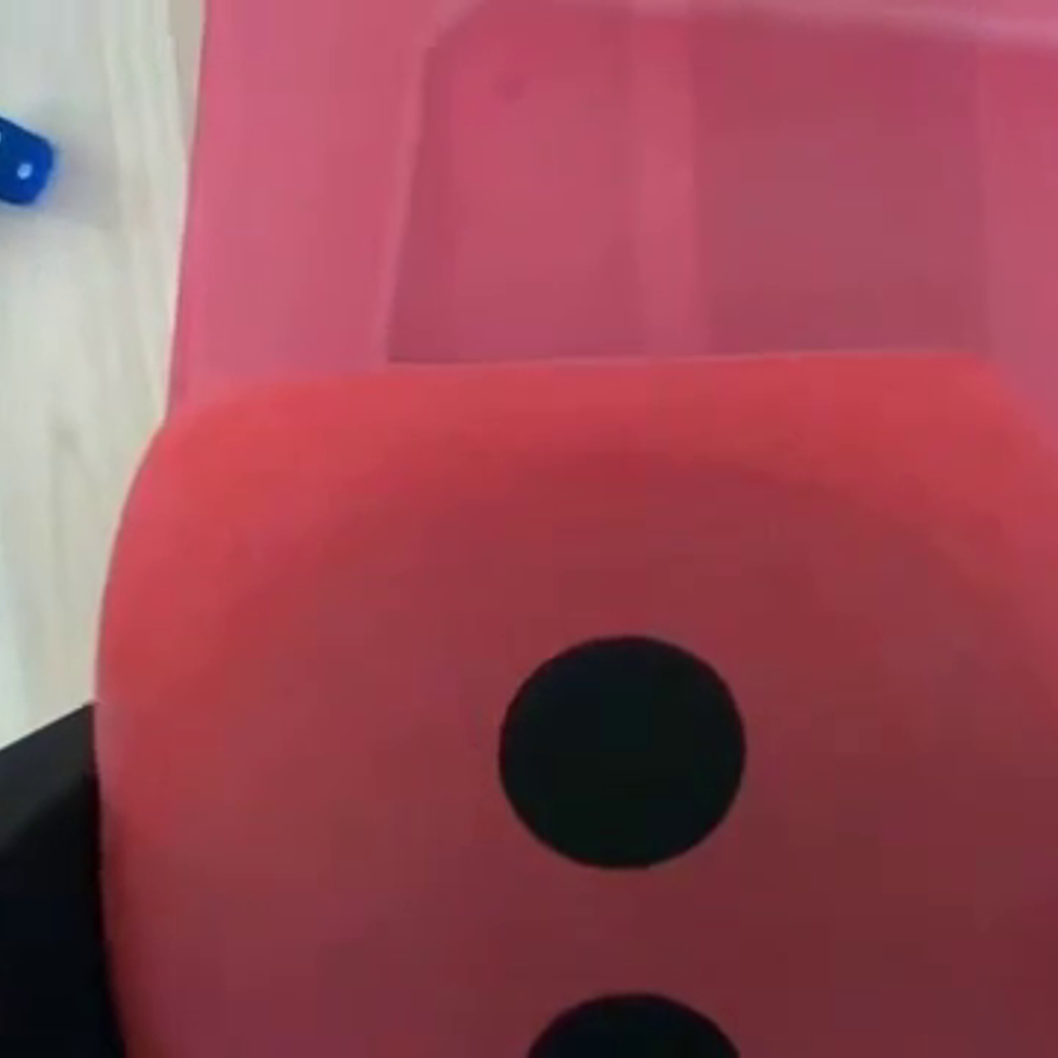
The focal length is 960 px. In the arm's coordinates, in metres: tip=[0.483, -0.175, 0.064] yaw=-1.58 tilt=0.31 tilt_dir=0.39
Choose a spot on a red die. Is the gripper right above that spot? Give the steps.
Red die: at (615, 706)
Spot straight below the gripper: (593, 687)
Gap right in the image: about 0.003 m
Gap up in the image: about 0.010 m
Image right, in the arm's axes = (cos(yaw), sin(yaw)) = (cos(-1.58), sin(-1.58)) = (-0.009, -1.000)
Image up, in the arm's axes = (-sin(yaw), cos(yaw)) = (1.000, -0.009)
Move = gap right * image right + gap up * image up = 0.003 * (-0.009, -1.000) + 0.010 * (1.000, -0.009) = (0.010, -0.003) m
Goal = tip + move = (0.483, -0.175) + (0.010, -0.003) = (0.493, -0.178) m
Distance to move = sqrt(0.010^2 + (-0.003)^2) = 0.010 m
Lined up (within 0.02 m)? 0.010 < 0.02, so yes
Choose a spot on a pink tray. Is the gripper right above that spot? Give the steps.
Pink tray: at (891, 204)
Spot straight below the gripper: (593, 687)
Gap right in the image: about 0.048 m
Gap up in the image: about 0.070 m
Image right, in the arm's axes = (cos(yaw), sin(yaw)) = (cos(-1.58), sin(-1.58)) = (-0.009, -1.000)
Image up, in the arm's axes = (-sin(yaw), cos(yaw)) = (1.000, -0.009)
Move = gap right * image right + gap up * image up = 0.048 * (-0.009, -1.000) + 0.070 * (1.000, -0.009) = (0.070, -0.049) m
Goal = tip + move = (0.483, -0.175) + (0.070, -0.049) = (0.553, -0.224) m
Distance to move = sqrt(0.070^2 + (-0.049)^2) = 0.085 m
Lined up (within 0.02 m)? 0.085 >= 0.02, so no
